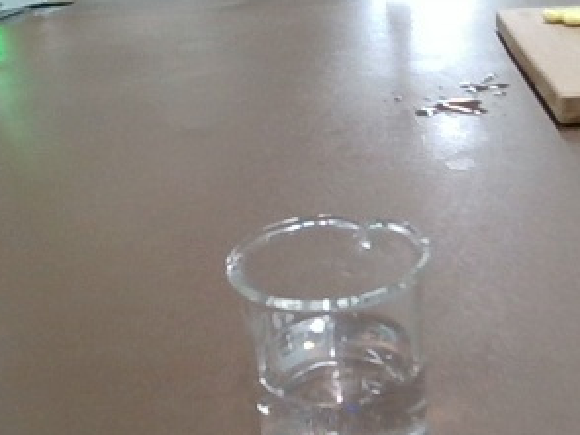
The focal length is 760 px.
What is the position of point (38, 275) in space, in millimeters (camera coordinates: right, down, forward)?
(-106, 25, 325)

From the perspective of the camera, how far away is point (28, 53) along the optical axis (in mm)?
839

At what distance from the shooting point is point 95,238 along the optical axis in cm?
35.5

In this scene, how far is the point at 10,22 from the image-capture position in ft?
3.573

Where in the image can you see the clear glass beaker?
(332,359)

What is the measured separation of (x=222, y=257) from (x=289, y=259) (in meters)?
0.046

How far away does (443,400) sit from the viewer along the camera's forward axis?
216mm

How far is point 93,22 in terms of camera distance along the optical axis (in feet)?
3.345

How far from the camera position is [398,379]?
0.695 feet

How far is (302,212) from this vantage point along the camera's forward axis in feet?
1.176

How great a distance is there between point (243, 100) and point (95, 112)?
11.1 cm

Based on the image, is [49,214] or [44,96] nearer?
[49,214]

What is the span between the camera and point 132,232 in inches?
14.11

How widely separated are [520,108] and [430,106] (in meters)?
0.059

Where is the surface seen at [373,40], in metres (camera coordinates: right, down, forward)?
(0.080, -0.168, 0.735)

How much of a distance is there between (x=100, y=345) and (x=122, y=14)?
0.886 metres

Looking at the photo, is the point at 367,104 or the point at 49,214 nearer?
the point at 49,214

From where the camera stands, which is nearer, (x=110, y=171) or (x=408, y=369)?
(x=408, y=369)
